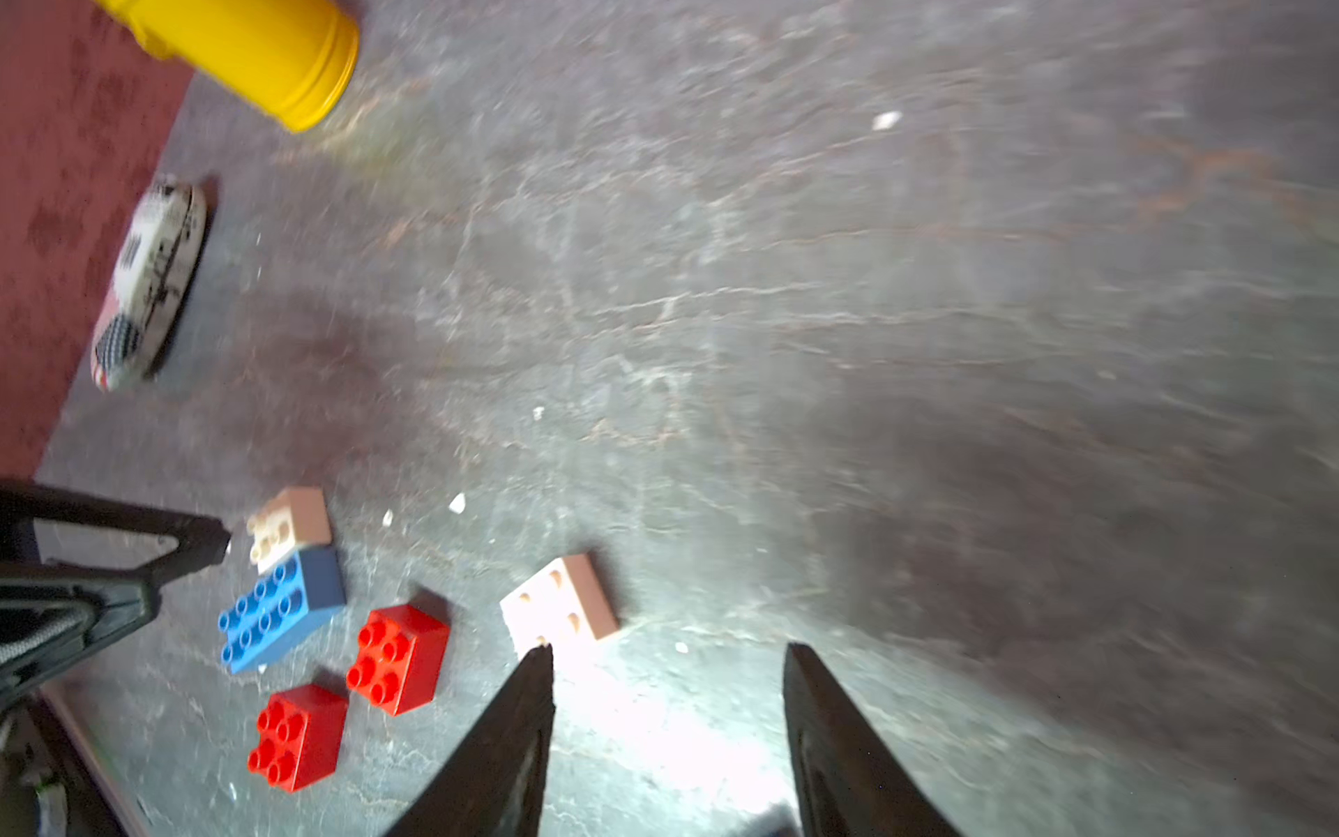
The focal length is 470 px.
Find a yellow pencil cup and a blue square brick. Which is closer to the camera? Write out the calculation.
Yellow pencil cup: pixel (276, 50), depth ≈ 31.1 cm
Blue square brick: pixel (295, 600), depth ≈ 23.5 cm
Comparison: 23.5 < 31.1
Answer: blue square brick
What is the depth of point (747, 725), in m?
0.162
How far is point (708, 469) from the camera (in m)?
0.184
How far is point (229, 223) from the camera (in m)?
0.379
